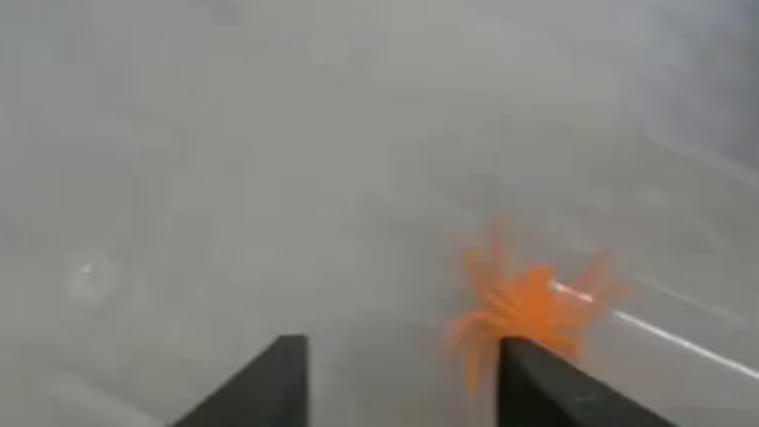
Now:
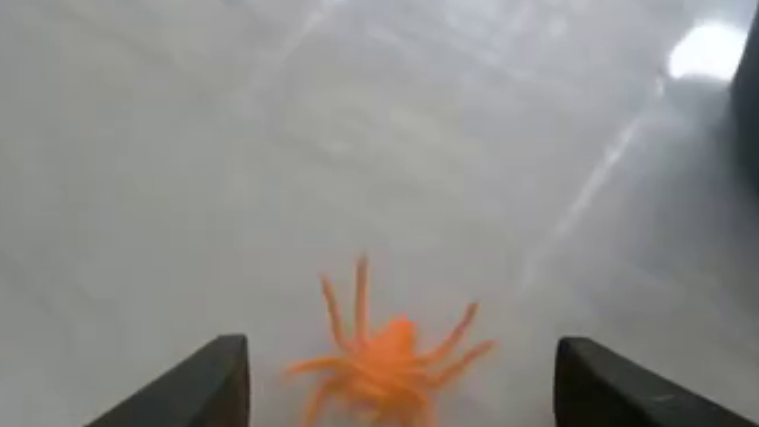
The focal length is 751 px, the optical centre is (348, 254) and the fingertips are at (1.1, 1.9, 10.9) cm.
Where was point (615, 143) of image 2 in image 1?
[705, 21]
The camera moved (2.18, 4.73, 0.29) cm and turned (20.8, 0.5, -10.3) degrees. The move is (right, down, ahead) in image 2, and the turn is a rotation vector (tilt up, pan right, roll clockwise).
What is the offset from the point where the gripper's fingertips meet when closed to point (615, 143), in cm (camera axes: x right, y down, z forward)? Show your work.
In image 1: (705, 21)
Lens distortion: small
Corrected for the turn = (705, 21) rotated by (-20.8, -0.5, 10.3) degrees = (697, 364)
Parallax in y = 364 − 143 = 221 px
Pixels from centre = 364 − 254 = 110 px
Depth = (focal length × move down − pixels from centre × move ahead) / parallax = (751 × 4.73 − 110 × 0.29) / 221 = (3552.23 − 31.9) / 221 = 3520.33 / 221 = 15.9 cm
Right of the camera = (x − centre x) × depth / focal length = (615 − 348) × 15.9 / 751 = 5.7 cm
Down from the camera = (y − centre y) × depth / focal length = (143 − 254) × 15.9 / 751 = -2.4 cm
From the fingertips = (right, down, depth) − fingertips = (5.7, -2.4, 15.9) − (1.1, 1.9, 10.9) = (4.6, -4.3, 5.0) cm
Would closing now pinch that exact spot? no
